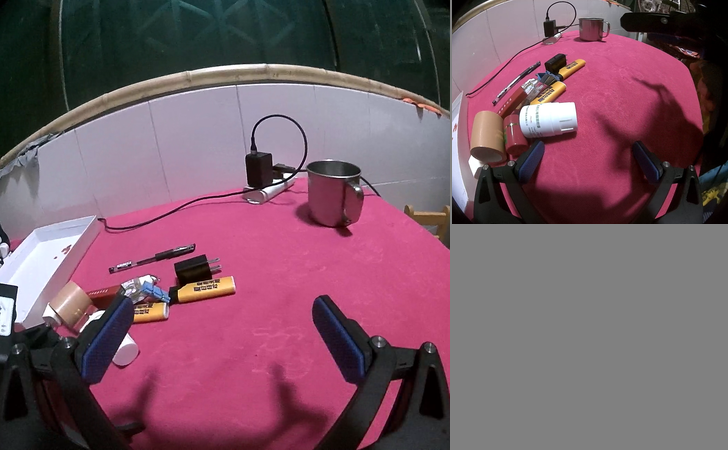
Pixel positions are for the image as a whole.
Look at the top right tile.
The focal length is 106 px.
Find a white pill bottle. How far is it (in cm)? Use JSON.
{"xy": [548, 120], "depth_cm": 9.5}
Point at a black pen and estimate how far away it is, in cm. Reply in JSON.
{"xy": [517, 80], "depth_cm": 18.0}
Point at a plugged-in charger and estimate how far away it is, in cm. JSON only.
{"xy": [549, 27], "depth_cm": 26.7}
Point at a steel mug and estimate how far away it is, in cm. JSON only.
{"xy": [592, 29], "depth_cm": 27.8}
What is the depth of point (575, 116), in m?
0.10
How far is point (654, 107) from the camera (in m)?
0.14
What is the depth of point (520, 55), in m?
0.28
